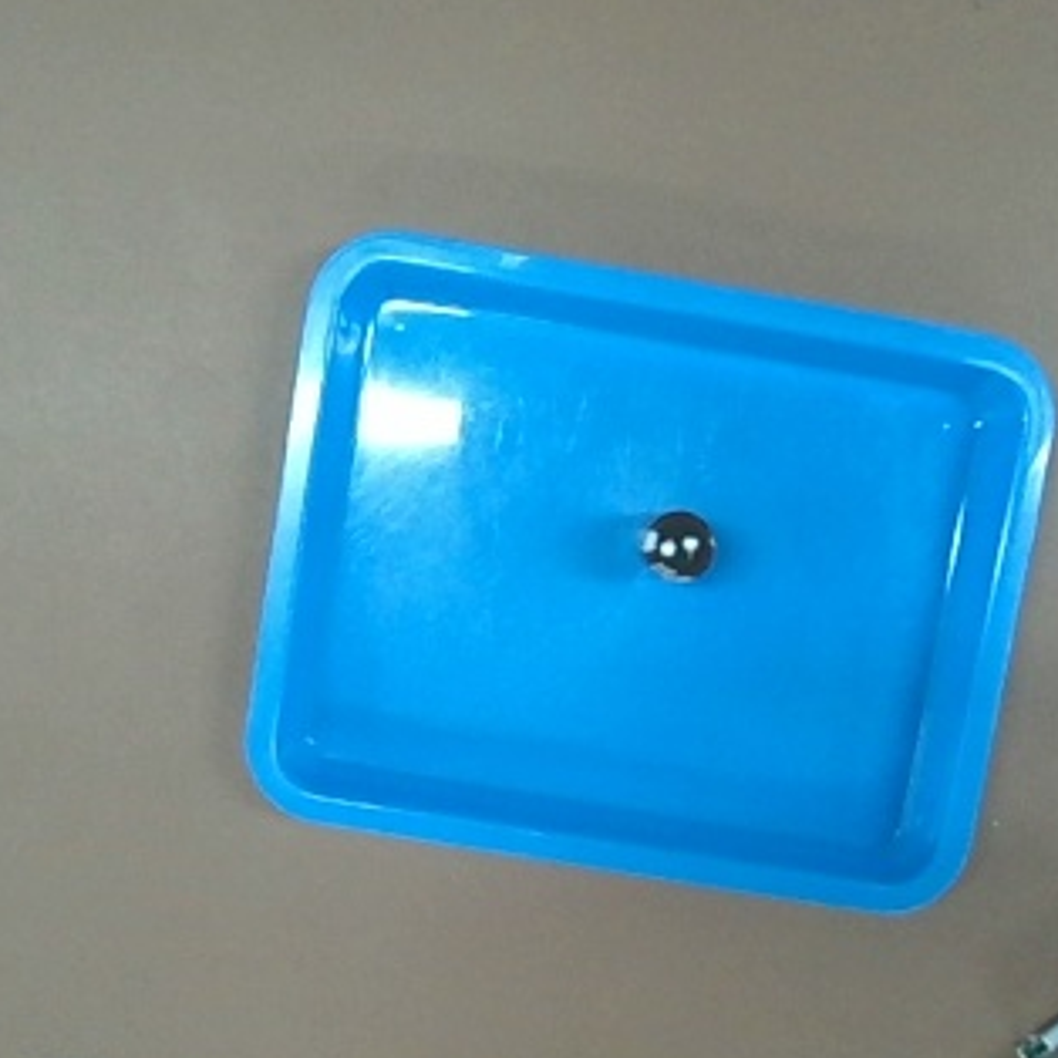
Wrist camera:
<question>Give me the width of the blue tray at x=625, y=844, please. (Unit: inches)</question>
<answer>13.1 inches</answer>
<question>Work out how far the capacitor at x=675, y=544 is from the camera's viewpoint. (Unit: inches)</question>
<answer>21.9 inches</answer>
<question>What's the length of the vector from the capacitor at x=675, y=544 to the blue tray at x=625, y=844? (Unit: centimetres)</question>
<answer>14.1 centimetres</answer>
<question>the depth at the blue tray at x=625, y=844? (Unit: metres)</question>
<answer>0.596 metres</answer>
